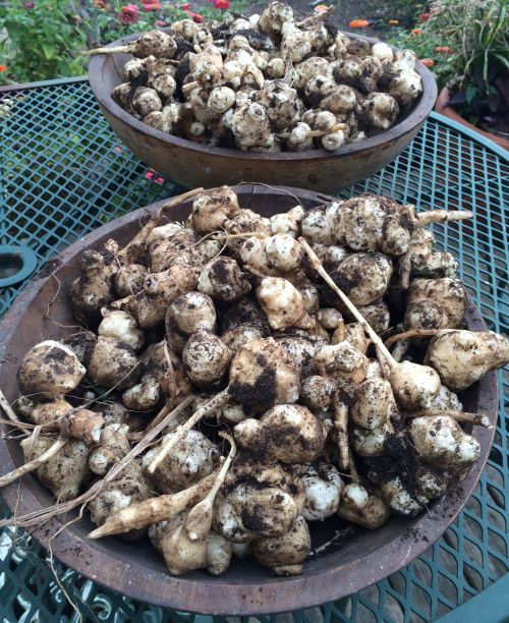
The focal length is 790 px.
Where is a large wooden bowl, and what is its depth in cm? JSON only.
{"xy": [244, 163], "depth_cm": 89.7}
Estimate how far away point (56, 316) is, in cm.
79.1
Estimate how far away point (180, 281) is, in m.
0.764
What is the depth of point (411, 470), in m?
0.682
